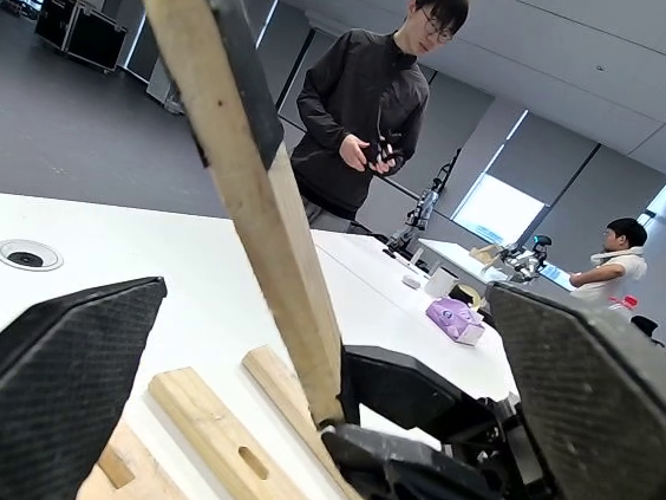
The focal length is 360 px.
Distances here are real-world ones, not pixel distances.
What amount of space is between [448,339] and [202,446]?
2.399 feet

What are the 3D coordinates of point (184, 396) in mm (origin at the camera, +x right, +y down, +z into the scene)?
(-121, 120, 287)

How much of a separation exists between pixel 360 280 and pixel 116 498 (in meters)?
0.760

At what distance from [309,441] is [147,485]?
15.2cm

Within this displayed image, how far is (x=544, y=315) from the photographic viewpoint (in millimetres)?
88

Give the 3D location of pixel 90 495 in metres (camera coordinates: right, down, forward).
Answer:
(-0.136, 0.138, 0.192)

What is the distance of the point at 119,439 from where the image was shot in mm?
226

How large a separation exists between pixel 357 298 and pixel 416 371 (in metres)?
0.634

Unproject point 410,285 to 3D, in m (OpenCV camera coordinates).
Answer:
(0.245, 0.113, 1.123)

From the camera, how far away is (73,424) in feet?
0.249

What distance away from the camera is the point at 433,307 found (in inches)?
37.12

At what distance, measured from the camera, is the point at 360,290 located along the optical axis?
86.8 cm

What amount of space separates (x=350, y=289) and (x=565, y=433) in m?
0.754

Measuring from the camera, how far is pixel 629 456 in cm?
7.8

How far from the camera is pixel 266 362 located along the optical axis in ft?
1.245

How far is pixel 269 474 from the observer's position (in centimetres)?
26.2

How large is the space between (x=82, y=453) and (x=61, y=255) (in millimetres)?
407

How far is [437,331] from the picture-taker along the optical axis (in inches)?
35.25
